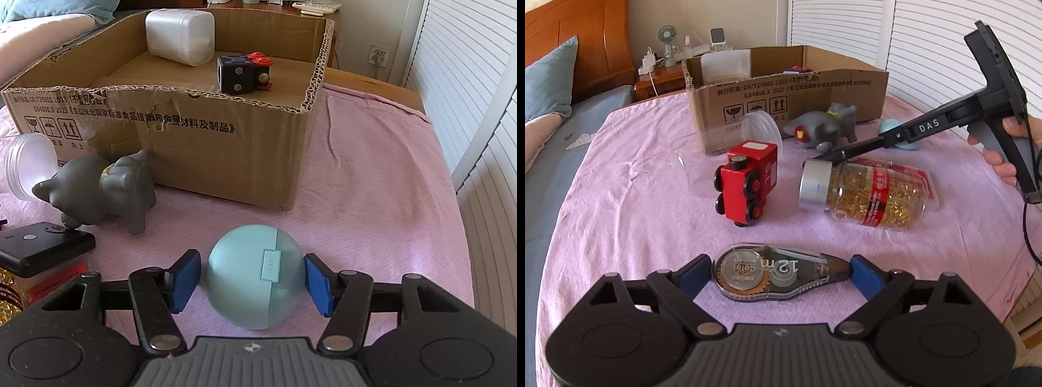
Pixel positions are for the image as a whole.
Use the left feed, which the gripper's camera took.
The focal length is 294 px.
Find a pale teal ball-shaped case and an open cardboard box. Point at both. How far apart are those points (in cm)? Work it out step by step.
Pale teal ball-shaped case: pixel (250, 274), depth ≈ 11.4 cm
Open cardboard box: pixel (191, 141), depth ≈ 15.8 cm
Offset across the image ≈ 6.9 cm
Depth offset = 15.8 − 11.4 = 4.4 cm
Straight-line distance = √(offset across the image² + depth offset²) = √(6.9² + 4.4²) = 8.2 cm
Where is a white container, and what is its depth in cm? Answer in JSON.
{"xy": [180, 37], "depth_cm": 29.0}
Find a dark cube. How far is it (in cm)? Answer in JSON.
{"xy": [240, 72], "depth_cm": 24.2}
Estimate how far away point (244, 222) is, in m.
0.183
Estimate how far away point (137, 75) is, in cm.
30.0
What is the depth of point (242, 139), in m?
0.149
